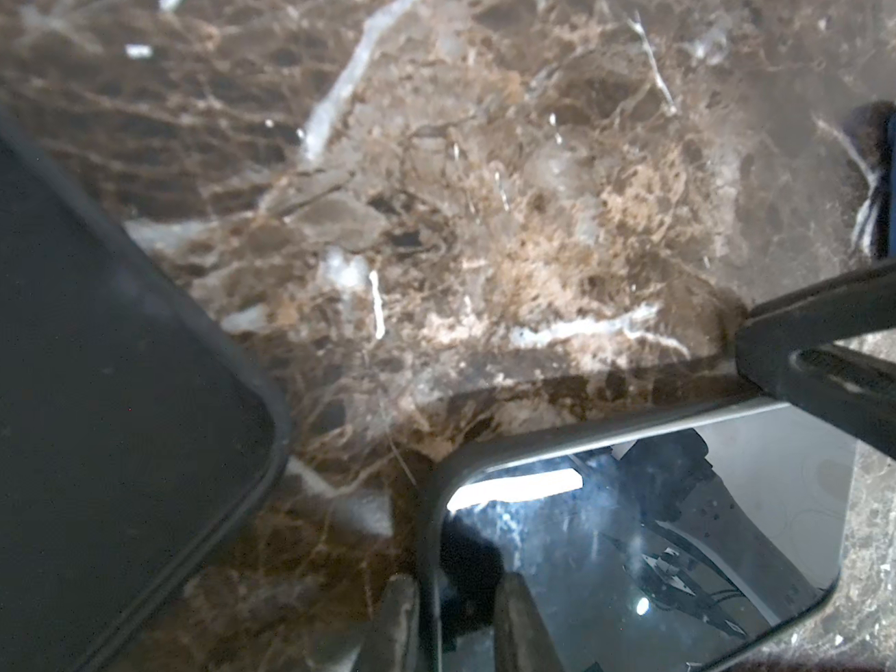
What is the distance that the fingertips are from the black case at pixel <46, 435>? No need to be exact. 8 cm
